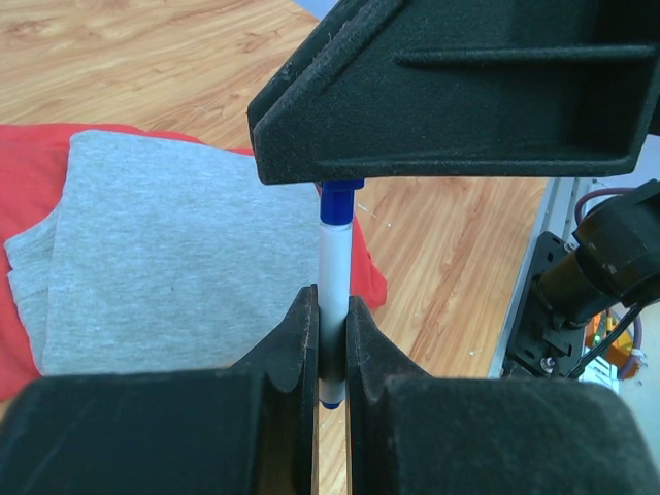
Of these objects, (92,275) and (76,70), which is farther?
(76,70)

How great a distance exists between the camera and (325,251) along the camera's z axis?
0.361ft

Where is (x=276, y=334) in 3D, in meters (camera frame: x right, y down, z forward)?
(-0.015, 0.021, 0.103)

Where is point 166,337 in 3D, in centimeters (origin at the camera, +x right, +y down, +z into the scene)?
(-10.4, 5.3, 24.6)

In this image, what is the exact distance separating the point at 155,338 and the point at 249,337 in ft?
0.187

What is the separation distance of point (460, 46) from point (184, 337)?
0.748ft

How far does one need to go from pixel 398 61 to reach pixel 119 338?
227 millimetres

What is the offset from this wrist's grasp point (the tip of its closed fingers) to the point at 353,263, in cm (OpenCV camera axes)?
(1.4, -0.9, 17.6)

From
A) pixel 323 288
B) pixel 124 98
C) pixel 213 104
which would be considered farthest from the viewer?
pixel 213 104

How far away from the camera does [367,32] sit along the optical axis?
7.6 cm

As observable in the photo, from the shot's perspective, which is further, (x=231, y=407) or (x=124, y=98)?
(x=124, y=98)

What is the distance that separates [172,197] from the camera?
295 millimetres

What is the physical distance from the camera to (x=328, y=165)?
86 mm

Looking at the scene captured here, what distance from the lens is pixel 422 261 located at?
39.9cm

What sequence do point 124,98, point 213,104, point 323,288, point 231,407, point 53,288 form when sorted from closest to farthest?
1. point 231,407
2. point 323,288
3. point 53,288
4. point 124,98
5. point 213,104

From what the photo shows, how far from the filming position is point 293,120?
8.1cm

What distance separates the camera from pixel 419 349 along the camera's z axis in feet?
1.116

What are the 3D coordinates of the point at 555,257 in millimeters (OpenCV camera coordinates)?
(253, 7, 463)

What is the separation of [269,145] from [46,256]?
0.776 feet

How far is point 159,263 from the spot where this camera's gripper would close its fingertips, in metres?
0.163

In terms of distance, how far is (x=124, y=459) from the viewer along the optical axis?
1.20 inches

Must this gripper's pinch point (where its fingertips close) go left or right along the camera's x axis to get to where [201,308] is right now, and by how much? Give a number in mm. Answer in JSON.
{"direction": "left", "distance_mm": 86}

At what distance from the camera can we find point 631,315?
34.9cm

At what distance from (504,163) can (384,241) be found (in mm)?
311

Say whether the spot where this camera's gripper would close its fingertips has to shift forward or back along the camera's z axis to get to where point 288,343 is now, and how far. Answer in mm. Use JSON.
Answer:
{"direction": "back", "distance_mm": 53}

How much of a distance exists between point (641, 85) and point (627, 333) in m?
0.453

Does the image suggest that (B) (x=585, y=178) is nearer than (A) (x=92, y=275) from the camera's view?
No
